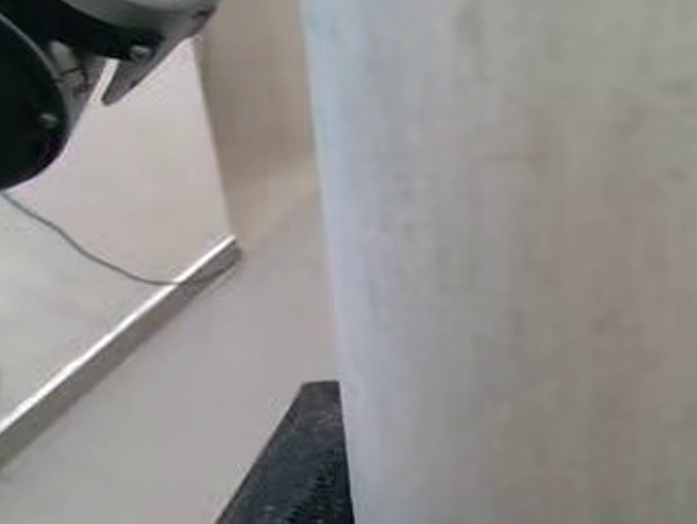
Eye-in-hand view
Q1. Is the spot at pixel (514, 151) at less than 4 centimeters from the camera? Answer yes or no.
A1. no

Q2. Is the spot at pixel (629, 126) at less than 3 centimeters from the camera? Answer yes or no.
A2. no

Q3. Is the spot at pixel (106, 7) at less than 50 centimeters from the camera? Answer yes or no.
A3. yes

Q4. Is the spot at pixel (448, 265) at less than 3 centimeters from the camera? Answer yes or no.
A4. no

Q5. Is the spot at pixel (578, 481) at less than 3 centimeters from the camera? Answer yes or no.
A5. no

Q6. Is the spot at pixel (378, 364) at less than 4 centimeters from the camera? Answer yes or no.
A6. no

